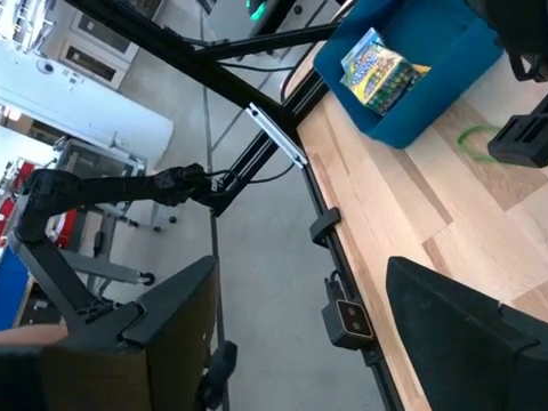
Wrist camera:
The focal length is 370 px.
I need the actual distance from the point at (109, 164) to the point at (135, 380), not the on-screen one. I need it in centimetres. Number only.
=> 381.4
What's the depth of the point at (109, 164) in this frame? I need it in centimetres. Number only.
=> 351.1
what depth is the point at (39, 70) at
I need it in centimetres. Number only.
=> 343.5
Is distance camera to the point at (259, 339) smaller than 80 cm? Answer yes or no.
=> no
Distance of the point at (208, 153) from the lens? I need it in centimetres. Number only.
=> 338.1
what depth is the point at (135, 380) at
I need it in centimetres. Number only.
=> 5.5
